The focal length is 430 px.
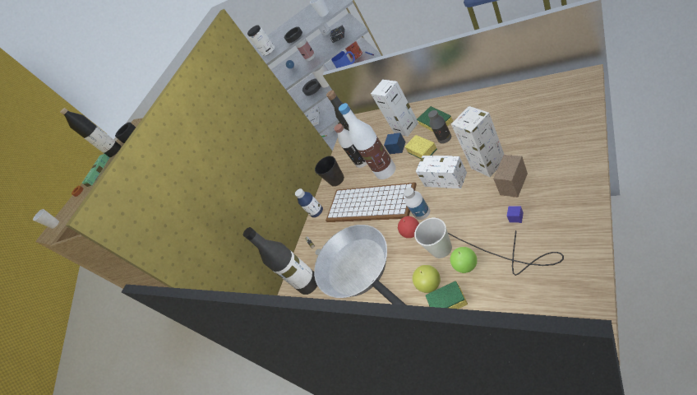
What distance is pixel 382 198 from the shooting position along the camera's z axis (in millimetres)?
1377

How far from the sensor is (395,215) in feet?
4.307

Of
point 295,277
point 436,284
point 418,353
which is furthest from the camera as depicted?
point 295,277

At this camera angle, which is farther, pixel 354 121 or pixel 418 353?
pixel 354 121

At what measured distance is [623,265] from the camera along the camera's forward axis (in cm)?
161.6

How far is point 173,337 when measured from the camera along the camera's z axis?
2.583 meters

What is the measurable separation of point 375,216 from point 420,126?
0.394m

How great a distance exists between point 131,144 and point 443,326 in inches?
39.87

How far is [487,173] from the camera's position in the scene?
48.50 inches

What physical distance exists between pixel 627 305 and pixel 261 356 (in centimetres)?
127.7

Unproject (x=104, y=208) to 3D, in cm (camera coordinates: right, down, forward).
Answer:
(-63.6, 2.9, 112.7)

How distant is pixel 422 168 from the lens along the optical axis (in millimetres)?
1287

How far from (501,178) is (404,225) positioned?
11.30 inches

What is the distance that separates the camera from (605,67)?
1337mm

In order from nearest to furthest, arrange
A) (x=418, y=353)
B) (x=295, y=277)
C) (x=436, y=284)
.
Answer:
(x=418, y=353), (x=436, y=284), (x=295, y=277)

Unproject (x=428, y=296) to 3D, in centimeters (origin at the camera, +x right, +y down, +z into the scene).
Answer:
(19.9, 24.6, 107.5)

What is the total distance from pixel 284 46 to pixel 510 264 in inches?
63.76

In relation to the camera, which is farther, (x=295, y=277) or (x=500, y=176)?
(x=295, y=277)

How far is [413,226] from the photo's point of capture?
3.971 ft

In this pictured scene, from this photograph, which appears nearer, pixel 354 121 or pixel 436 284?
pixel 436 284

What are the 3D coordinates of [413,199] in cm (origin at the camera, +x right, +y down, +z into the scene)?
(18.2, 0.6, 121.8)

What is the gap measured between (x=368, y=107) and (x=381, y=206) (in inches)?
22.26

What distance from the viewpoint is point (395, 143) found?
57.23 inches
